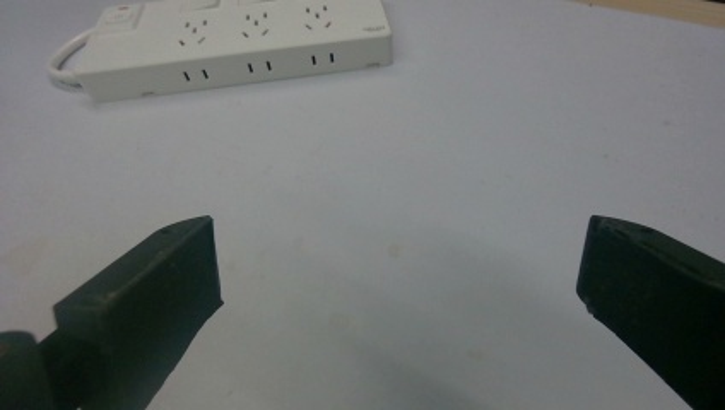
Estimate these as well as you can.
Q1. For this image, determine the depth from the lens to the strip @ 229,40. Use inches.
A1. 10 inches

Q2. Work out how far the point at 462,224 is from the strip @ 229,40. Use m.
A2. 0.20 metres

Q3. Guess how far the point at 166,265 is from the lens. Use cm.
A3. 7 centimetres

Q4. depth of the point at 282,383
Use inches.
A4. 6 inches

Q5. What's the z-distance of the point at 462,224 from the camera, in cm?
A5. 19 centimetres

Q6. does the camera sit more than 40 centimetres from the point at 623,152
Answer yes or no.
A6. no

